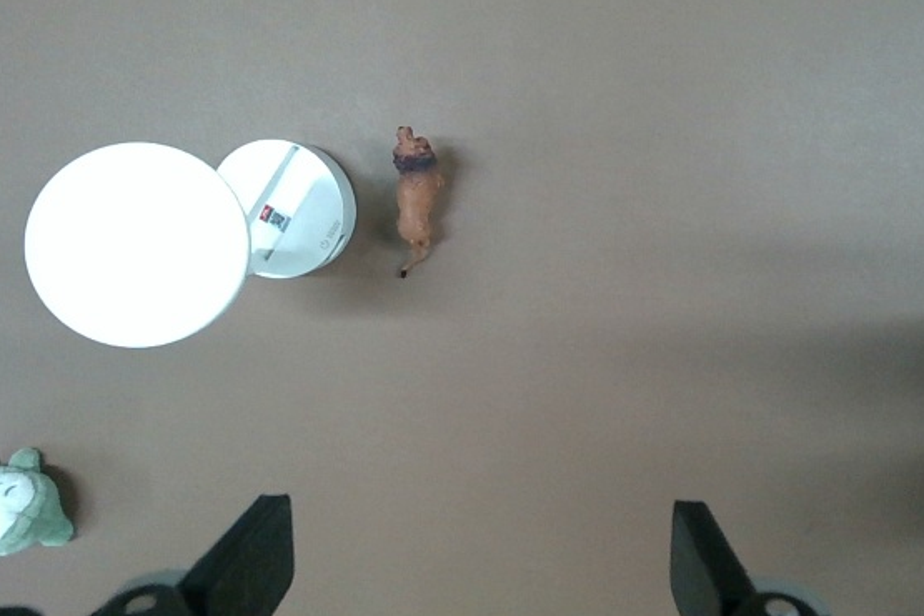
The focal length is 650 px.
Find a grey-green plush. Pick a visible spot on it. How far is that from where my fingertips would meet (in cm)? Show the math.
Where the fingertips would meet: at (482, 537), depth ≈ 16.4 cm
Grey-green plush: at (19, 508), depth ≈ 58.3 cm
Ahead = object depth − fingertip depth = 58.3 − 16.4 = 41.9 cm
Right of the fingertips ≈ -44.9 cm
Down from the fingertips ≈ 13.4 cm
Distance = √(ahead² + right² + down²) = √(41.9² + (-44.9)² + 13.4²) = 62.9 cm
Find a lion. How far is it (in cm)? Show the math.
Location: (420, 198)
Edge pixels: (397, 202), (437, 200)
Apparent span = √((437 − 397)² + (202 − 200)²) = 40 px
Actual span ≈ 3.3 cm
Distance from the camera = focal length × actual span / apparent span = 650 × 3.3 / 40 = 53.6 cm
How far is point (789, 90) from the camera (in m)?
0.549
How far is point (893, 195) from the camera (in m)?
0.562
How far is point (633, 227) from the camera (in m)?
0.573
